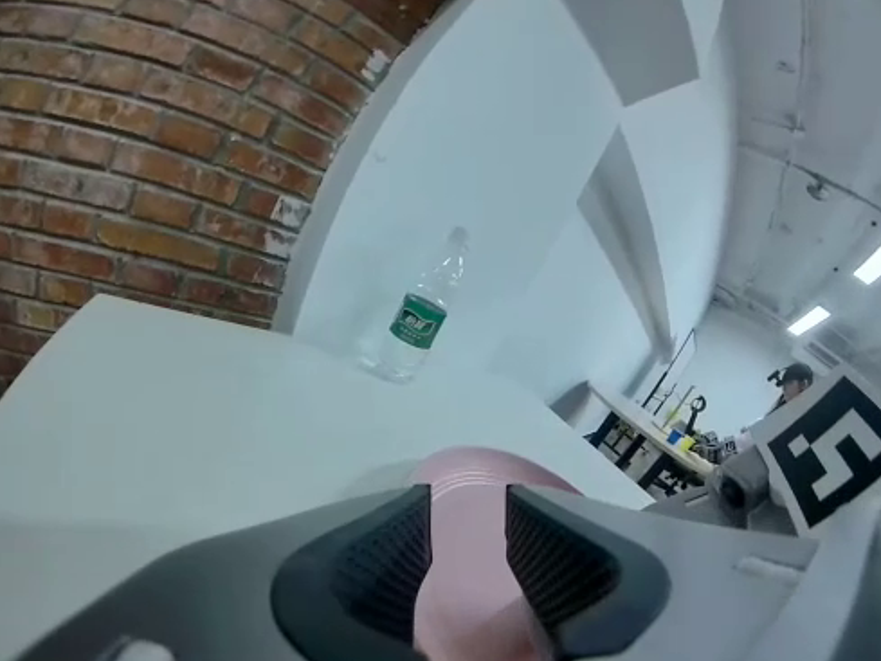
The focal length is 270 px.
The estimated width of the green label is 5.6 centimeters.
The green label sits 33.2 centimeters from the camera.
